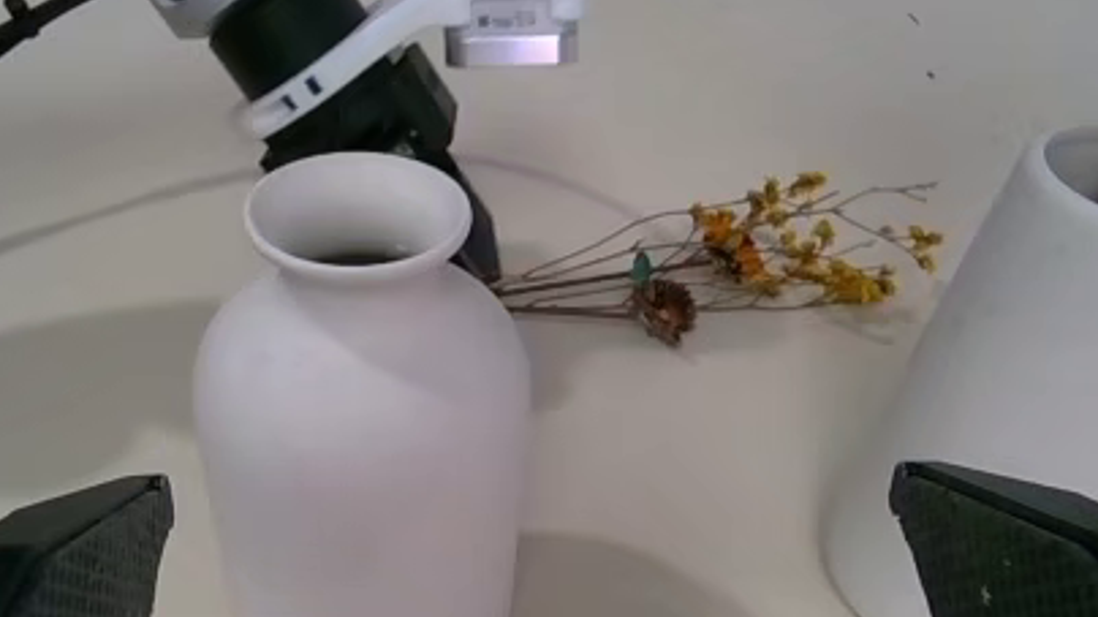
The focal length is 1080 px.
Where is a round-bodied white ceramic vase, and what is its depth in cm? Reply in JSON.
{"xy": [365, 376], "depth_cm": 20.1}
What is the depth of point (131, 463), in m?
0.338
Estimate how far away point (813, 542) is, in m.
0.320
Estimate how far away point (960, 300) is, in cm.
25.0
